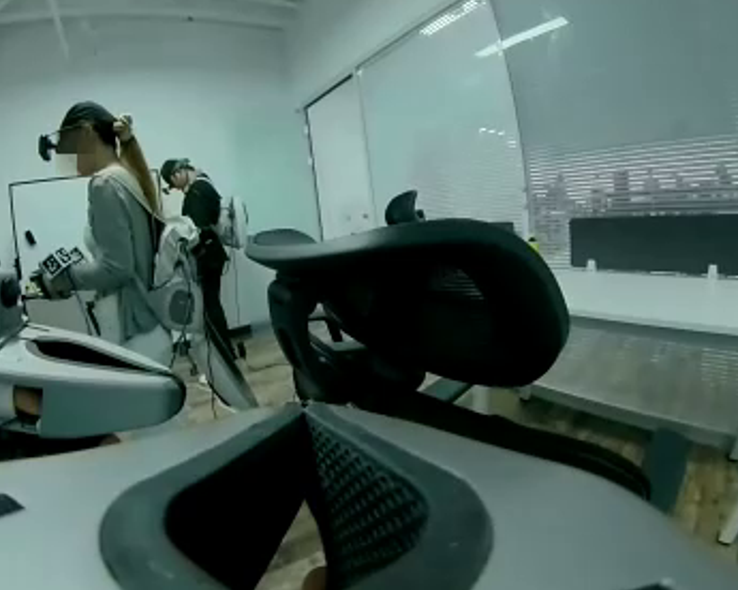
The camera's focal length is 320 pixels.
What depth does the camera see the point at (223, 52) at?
253.7 centimeters from the camera.
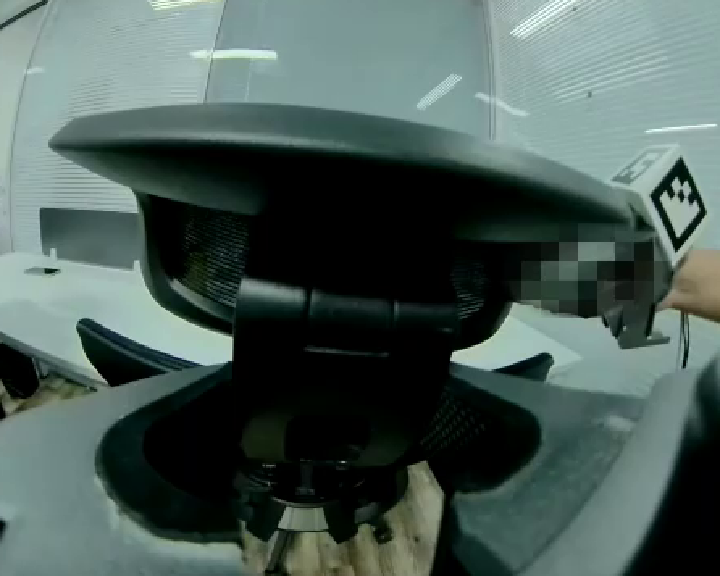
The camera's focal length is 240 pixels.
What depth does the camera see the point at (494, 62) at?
80.8 centimeters from the camera.
